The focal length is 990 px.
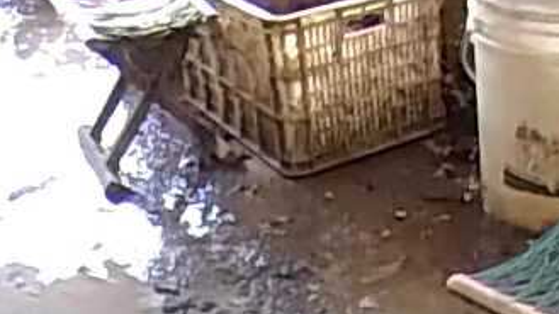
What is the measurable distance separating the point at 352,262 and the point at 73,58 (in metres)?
1.377

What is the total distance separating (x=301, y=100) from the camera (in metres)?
1.834

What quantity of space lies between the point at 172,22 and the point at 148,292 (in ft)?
1.774

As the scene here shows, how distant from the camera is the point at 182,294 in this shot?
1567 mm

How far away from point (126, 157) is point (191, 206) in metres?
0.279

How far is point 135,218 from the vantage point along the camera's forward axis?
6.024 feet

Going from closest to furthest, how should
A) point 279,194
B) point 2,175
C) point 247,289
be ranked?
point 247,289
point 279,194
point 2,175

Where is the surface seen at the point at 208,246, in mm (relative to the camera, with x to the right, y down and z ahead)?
(-120, 152, 1696)

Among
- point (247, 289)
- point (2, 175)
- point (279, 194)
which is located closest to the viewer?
point (247, 289)

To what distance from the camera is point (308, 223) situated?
173.6 cm

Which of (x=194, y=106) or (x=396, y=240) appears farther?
(x=194, y=106)

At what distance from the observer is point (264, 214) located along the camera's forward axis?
1788 millimetres

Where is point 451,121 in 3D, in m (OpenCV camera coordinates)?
(0.338, -0.070, 1.944)

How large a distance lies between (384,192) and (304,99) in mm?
234

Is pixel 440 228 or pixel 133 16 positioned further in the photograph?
pixel 133 16

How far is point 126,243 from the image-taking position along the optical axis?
69.08 inches

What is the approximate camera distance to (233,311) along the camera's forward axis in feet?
4.934

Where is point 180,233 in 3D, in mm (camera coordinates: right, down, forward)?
(-173, 134, 1762)

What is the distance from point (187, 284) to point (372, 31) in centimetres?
58.9

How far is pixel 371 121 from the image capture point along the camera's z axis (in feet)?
6.257

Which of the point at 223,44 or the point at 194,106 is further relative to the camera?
the point at 194,106

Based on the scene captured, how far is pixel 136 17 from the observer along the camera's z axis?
190.2cm

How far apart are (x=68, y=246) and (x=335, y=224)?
467mm
